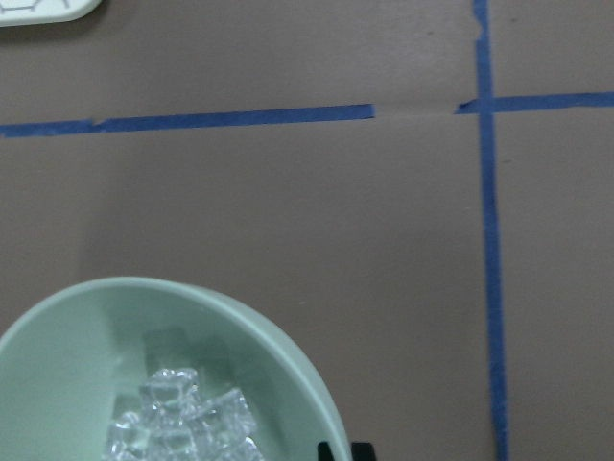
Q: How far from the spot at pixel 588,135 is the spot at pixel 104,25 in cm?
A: 34.0
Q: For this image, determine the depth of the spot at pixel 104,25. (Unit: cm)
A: 31.8
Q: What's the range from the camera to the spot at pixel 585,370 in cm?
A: 27.0
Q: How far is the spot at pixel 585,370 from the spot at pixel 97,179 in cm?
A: 34.0
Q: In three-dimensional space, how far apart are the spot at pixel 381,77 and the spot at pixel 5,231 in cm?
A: 28.0
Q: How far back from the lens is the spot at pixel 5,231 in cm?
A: 30.8
